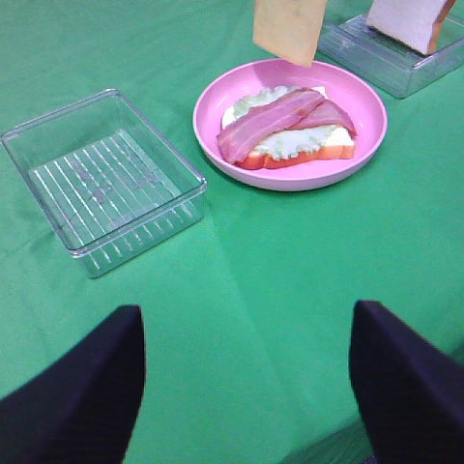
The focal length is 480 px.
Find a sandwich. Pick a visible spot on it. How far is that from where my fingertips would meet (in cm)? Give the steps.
Where the fingertips would meet: pixel (244, 336), depth ≈ 12.1 cm
Sandwich: pixel (283, 126), depth ≈ 51.0 cm
Ahead = object depth - fingertip depth = 51.0 - 12.1 = 38.9 cm
Right of the fingertips ≈ 4.2 cm
Down from the fingertips ≈ -12.2 cm
Distance = √(ahead² + right² + down²) = √(38.9² + 4.2² + (-12.2)²) = 41.0 cm
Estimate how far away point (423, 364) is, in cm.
8.6
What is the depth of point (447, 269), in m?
0.426
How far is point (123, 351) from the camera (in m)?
0.101
